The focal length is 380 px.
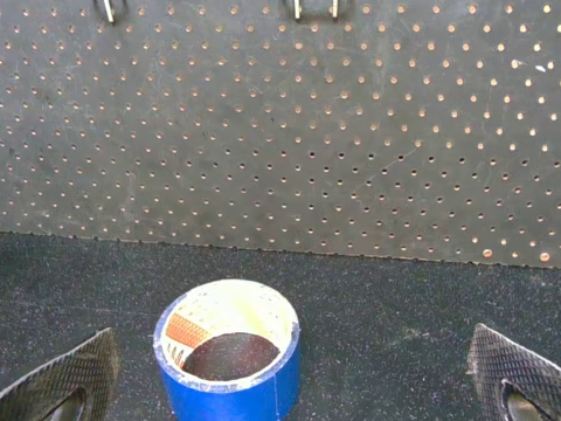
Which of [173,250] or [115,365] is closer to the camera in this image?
[115,365]

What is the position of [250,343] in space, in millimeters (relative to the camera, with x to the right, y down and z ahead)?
(-22, 100, 289)

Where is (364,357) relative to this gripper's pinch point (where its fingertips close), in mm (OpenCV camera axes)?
(56, 74, 173)

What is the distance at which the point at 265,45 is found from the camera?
0.997ft

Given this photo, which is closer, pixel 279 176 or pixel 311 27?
pixel 311 27

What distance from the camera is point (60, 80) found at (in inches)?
13.67

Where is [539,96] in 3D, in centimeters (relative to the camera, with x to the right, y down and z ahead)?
(19.9, -8.8, 28.6)

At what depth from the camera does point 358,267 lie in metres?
0.360

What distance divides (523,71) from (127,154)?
1.123 feet

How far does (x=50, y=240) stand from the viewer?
1.377 feet

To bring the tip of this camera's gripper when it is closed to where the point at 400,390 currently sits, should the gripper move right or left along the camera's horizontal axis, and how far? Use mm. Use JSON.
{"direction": "right", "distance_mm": 76}

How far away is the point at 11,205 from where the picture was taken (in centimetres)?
41.8

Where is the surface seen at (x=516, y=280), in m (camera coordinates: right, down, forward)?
(0.211, 0.062, 0.334)

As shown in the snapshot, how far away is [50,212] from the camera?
0.414m

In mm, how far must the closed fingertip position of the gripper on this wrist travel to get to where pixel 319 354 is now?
193

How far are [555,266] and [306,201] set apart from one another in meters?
0.238

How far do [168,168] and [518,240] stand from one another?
1.082 feet

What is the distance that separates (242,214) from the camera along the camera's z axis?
37.6 centimetres

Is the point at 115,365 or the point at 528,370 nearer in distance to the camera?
the point at 528,370

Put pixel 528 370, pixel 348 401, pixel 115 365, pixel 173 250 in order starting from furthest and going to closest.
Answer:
pixel 173 250 > pixel 348 401 > pixel 115 365 > pixel 528 370

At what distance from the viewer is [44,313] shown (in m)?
0.324

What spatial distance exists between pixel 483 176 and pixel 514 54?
0.316ft

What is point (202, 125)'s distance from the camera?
13.49 inches

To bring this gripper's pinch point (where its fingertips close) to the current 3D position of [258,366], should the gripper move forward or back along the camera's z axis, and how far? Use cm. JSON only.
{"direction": "forward", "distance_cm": 17.2}

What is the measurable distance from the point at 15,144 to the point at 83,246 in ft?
0.388

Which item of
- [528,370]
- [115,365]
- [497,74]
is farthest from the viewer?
[497,74]

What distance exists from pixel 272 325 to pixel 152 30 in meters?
0.252
